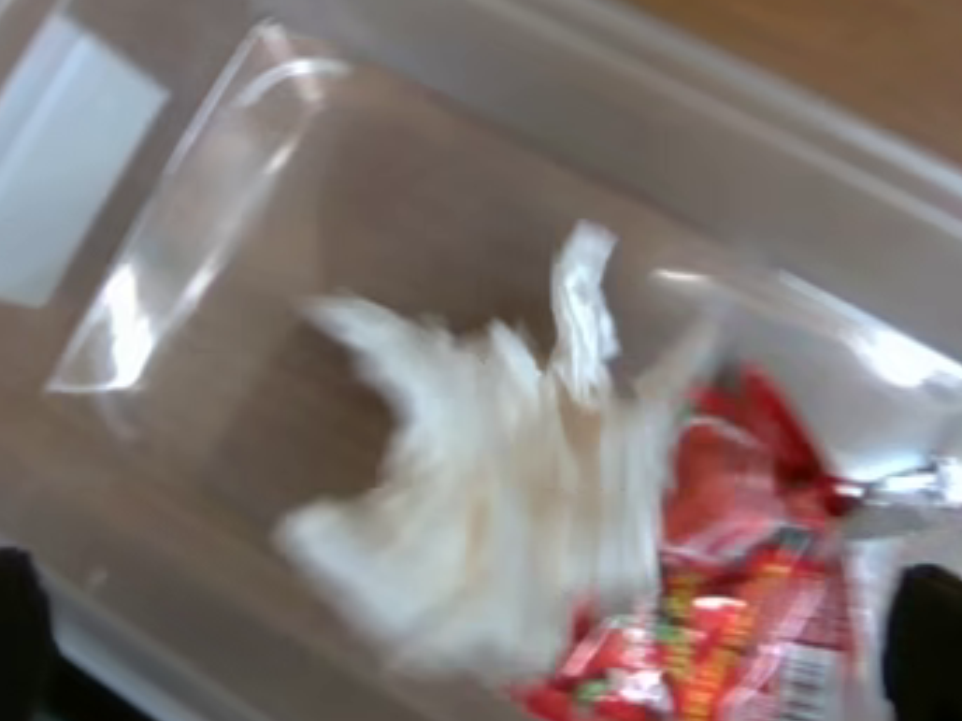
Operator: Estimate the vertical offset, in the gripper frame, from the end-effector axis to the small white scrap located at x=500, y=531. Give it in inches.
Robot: down: 4.1 inches
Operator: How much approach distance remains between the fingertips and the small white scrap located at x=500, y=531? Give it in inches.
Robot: 5.0 inches
